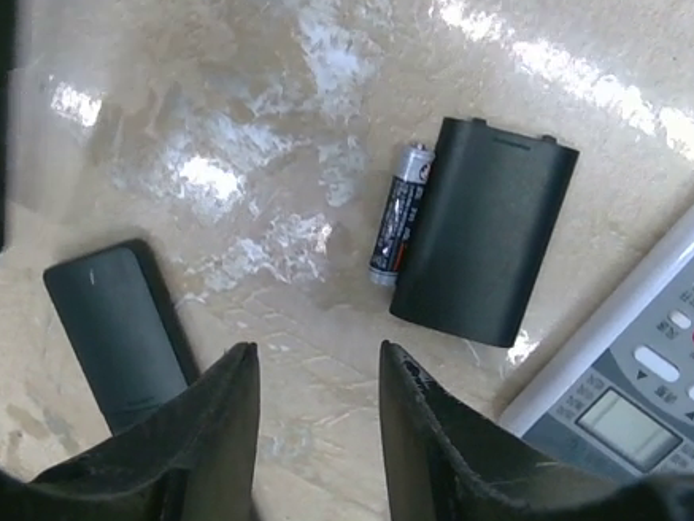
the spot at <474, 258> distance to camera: 185 millimeters
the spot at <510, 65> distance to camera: 179 millimeters
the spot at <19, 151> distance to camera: 208 millimeters
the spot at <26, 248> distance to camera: 217 millimeters
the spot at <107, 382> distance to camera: 211 millimeters
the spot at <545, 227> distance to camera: 182 millimeters
